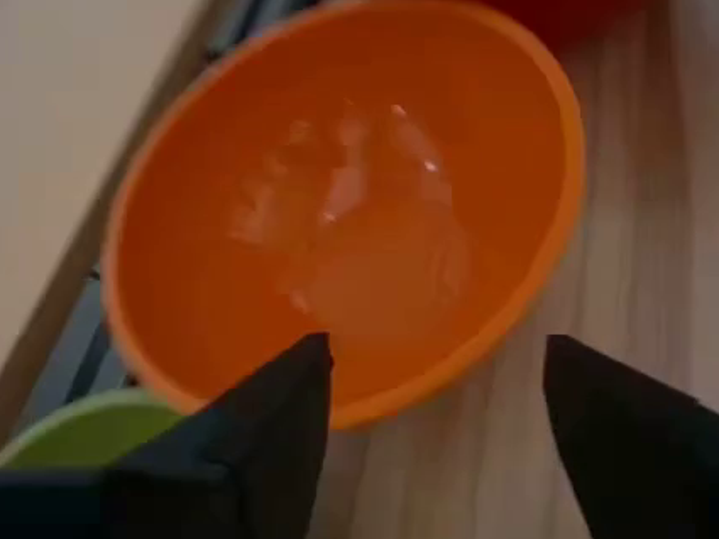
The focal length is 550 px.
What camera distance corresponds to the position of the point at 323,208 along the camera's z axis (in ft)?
1.022

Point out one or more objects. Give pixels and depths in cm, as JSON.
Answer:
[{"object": "orange bowl", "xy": [347, 210], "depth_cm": 31.1}]

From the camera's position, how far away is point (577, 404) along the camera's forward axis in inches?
3.47

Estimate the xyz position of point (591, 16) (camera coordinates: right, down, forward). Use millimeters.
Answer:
(122, -134, 277)

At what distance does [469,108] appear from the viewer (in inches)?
10.28

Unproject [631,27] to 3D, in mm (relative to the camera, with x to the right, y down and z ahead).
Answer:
(163, -145, 313)

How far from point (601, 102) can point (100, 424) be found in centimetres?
30.5

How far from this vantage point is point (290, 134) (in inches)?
11.88

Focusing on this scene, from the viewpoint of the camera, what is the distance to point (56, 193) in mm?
396

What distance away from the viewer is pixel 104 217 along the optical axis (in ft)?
1.272

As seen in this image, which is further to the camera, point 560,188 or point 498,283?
point 498,283

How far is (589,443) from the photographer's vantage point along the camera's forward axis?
85 millimetres

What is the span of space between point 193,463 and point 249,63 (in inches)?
10.24

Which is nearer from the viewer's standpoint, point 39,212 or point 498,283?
point 498,283

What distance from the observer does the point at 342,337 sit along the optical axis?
0.941ft

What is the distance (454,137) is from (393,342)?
108 mm

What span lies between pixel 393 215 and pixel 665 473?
245 mm
